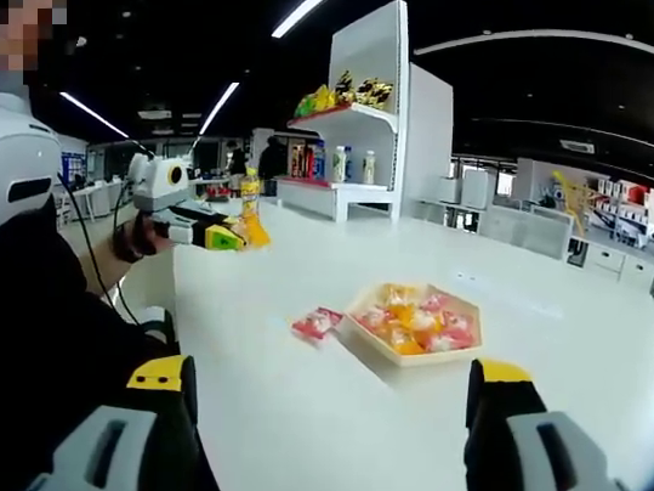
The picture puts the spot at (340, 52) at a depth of 142 centimeters.
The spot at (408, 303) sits 39 centimeters from the camera.
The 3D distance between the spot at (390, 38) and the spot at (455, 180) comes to 181 centimeters.
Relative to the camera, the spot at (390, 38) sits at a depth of 104 centimeters.
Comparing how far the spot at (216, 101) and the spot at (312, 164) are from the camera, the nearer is the spot at (312, 164).
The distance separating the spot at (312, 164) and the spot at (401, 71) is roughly 72 centimeters.
